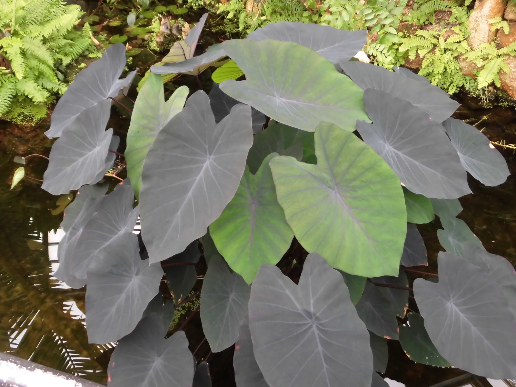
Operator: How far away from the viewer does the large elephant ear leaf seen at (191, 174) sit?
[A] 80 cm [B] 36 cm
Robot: A
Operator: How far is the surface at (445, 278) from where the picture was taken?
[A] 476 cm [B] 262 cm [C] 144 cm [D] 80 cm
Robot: D
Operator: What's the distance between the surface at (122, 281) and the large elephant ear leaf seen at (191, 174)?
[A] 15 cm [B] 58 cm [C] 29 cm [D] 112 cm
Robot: C
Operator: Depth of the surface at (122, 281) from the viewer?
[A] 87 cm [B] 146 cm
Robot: A
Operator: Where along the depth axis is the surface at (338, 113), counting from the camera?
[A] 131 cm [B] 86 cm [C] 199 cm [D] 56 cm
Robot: B
